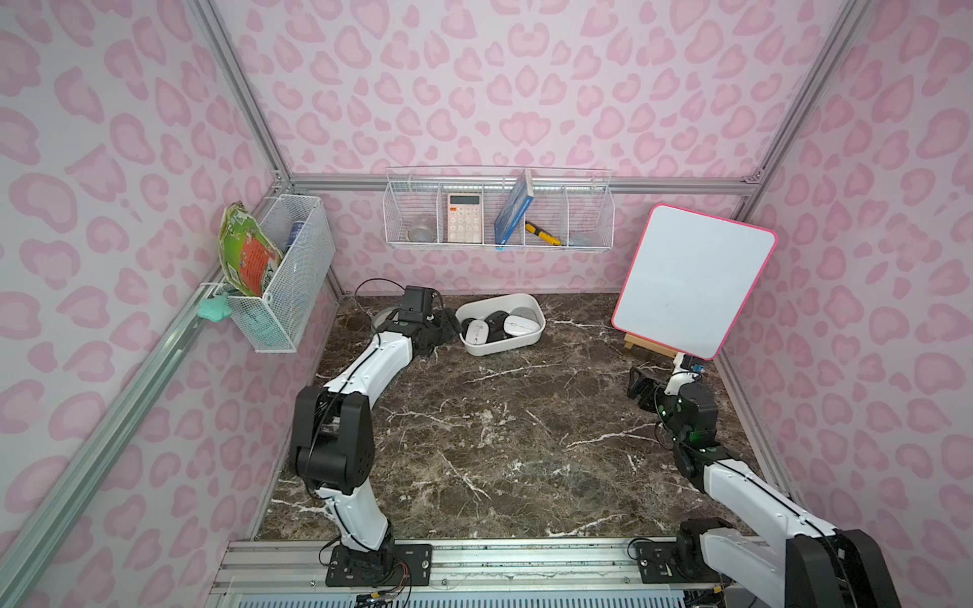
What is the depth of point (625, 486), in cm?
84.7
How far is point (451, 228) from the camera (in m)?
0.97
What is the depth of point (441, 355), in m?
1.08
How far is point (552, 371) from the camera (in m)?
1.04
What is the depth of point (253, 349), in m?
0.82
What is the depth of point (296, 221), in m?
0.89
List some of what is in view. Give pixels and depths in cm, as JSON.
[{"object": "black mouse", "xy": [495, 320], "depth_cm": 111.4}, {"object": "blue can in basket", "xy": [296, 226], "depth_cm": 89.5}, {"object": "pink calculator", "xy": [464, 209], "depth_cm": 96.2}, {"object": "clear tape roll", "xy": [418, 233], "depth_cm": 99.6}, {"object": "blue book", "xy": [515, 207], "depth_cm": 90.7}, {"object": "yellow utility knife", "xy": [541, 234], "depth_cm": 99.6}]
